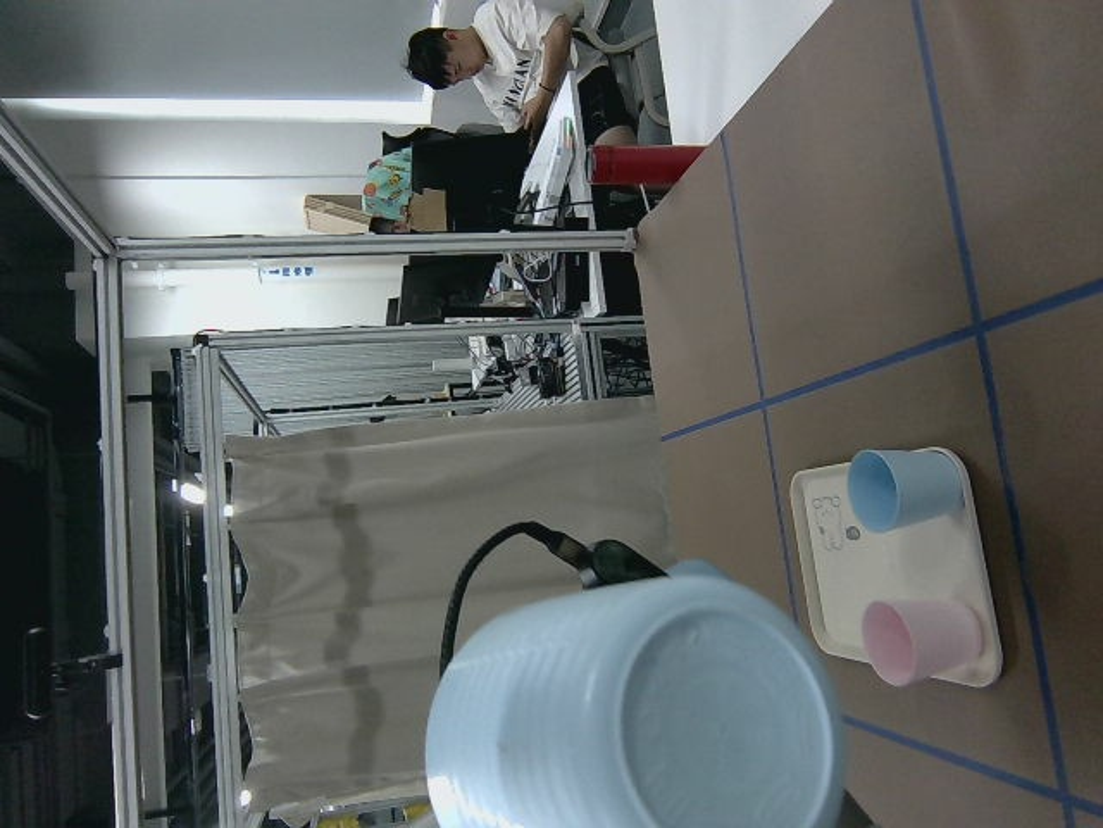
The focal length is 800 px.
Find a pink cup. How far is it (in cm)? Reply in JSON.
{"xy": [917, 639], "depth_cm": 70.1}
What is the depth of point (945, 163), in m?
0.73
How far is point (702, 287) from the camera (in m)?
1.25
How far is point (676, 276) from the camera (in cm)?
135.0
